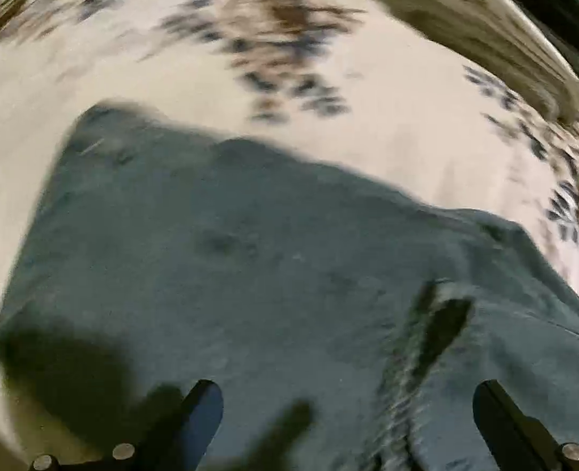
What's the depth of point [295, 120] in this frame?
Roughly 0.226 m from the viewpoint.
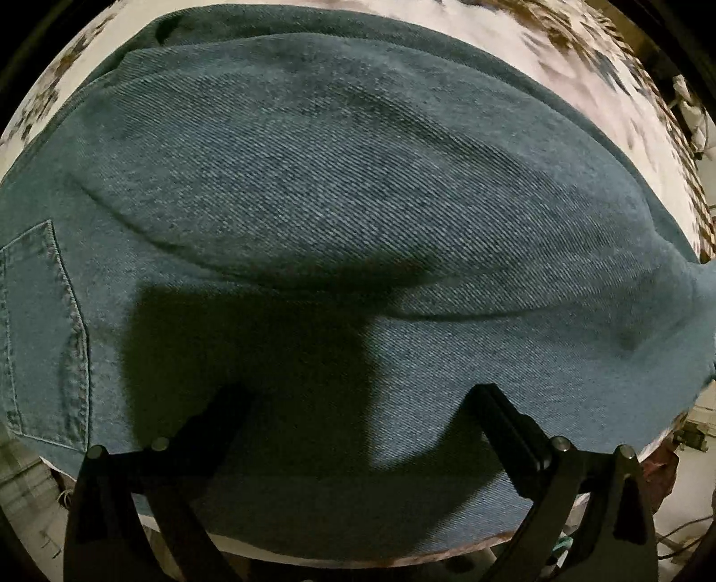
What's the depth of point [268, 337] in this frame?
Roughly 0.082 m from the viewpoint.
